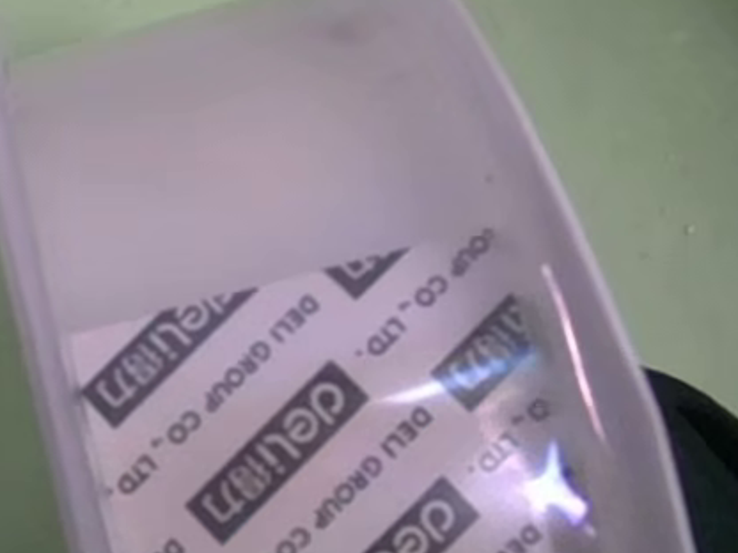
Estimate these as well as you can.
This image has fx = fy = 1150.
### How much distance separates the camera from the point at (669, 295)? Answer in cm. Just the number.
18.8

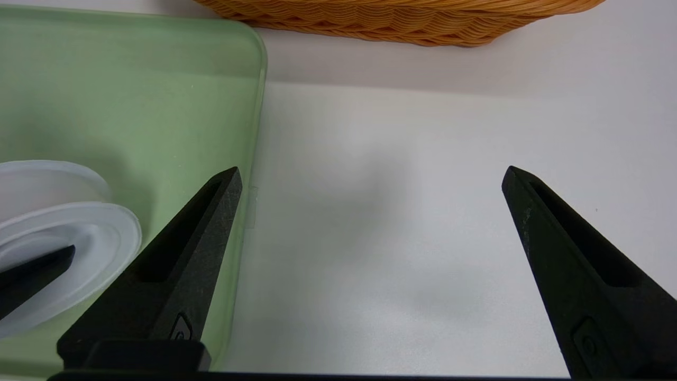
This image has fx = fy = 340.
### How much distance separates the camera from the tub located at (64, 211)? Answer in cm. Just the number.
17.3

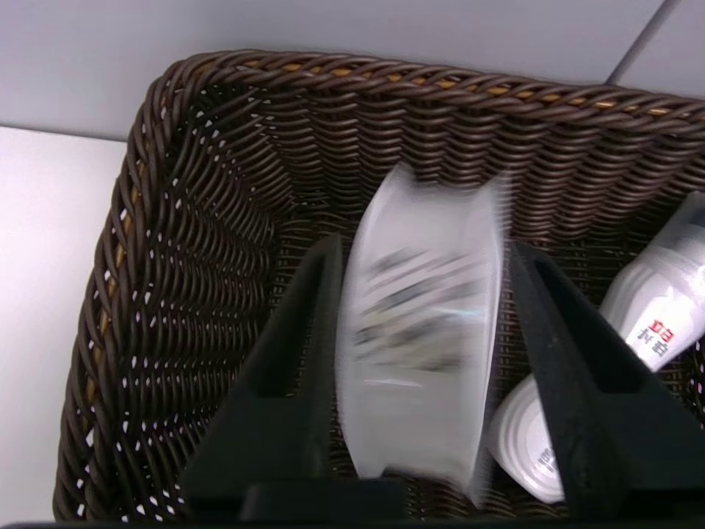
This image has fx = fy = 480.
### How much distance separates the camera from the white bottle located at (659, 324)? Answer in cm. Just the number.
21.0

